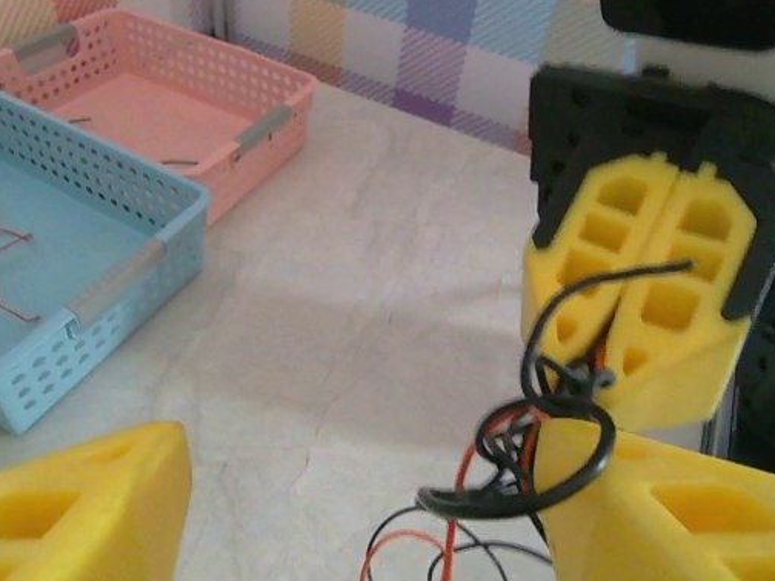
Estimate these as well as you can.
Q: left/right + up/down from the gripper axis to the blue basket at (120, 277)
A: left 6.1in and down 5.2in
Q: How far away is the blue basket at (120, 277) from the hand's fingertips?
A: 13.5in
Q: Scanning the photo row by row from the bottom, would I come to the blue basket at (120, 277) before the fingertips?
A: no
